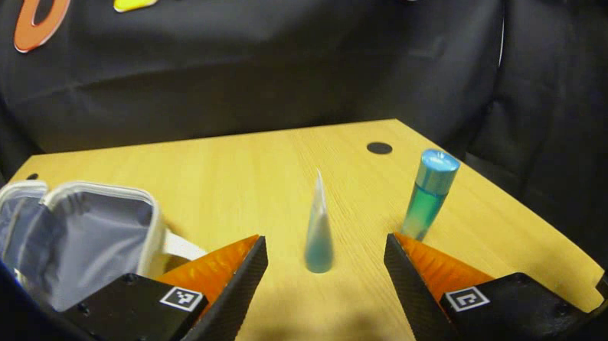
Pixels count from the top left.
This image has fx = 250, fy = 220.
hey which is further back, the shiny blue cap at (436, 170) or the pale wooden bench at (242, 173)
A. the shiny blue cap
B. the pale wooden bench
B
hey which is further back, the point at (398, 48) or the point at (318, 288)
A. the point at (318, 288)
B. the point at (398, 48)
B
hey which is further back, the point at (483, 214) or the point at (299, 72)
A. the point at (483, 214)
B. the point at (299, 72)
B
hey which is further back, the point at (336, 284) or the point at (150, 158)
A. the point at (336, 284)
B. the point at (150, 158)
B
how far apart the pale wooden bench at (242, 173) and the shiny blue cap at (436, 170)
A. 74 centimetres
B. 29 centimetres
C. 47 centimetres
B
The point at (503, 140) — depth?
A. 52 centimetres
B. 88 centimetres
A
